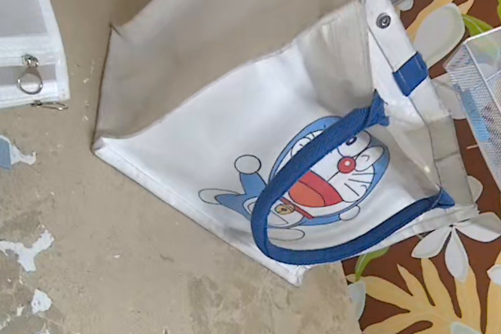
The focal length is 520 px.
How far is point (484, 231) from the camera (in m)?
0.791
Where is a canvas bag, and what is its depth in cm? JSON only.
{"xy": [273, 115], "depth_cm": 41.2}
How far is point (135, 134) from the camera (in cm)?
41.3
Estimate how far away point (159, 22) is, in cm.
46.5
